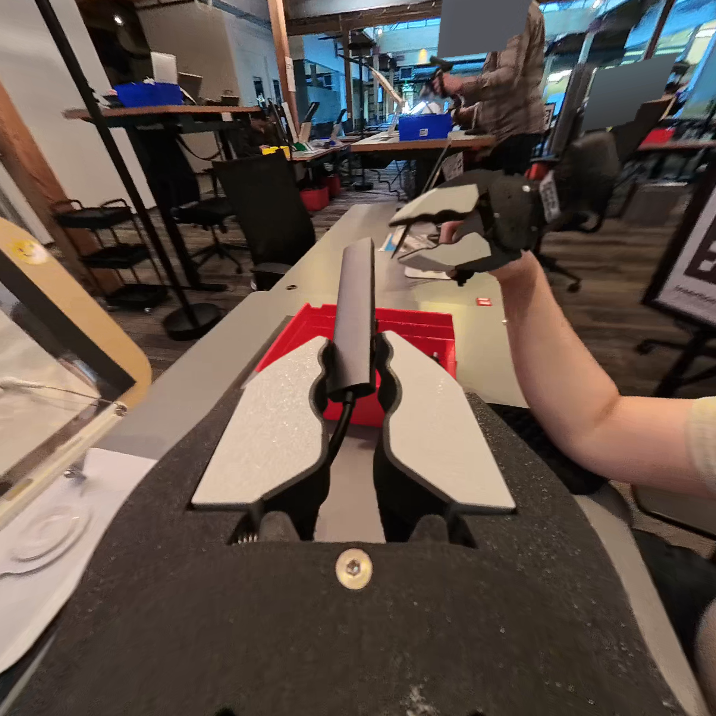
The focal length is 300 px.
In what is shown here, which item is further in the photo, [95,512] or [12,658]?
[95,512]

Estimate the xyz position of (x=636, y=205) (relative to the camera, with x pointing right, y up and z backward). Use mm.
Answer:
(3005, 1646, -3247)

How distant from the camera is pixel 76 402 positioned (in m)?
0.31

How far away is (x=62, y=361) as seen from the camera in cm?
31.0

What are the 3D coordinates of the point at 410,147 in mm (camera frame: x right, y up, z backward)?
(280, 1119, -1594)

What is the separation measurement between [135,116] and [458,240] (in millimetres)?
2494

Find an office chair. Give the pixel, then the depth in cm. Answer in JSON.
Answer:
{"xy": [267, 217], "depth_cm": 139.4}

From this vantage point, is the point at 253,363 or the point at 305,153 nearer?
the point at 253,363

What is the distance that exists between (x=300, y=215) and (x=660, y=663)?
174.2 centimetres

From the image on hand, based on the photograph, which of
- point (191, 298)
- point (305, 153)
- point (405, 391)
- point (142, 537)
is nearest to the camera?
point (142, 537)

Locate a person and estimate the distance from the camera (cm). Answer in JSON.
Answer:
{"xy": [511, 97], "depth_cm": 159.6}

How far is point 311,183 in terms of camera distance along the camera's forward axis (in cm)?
466.2

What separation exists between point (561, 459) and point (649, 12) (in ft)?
25.50

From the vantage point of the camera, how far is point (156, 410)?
52.6 cm

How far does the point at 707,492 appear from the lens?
1.034 feet

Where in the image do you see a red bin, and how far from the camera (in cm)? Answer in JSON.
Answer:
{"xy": [422, 329], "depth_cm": 57.6}

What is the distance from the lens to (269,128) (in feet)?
9.82

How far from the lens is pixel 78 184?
388.7cm

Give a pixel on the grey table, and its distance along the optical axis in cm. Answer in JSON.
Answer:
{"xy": [484, 348], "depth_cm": 62.8}

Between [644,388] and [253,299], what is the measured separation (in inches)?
72.19

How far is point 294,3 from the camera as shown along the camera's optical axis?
15.245ft

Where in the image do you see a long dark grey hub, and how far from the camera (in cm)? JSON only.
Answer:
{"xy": [354, 294], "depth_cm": 15.7}
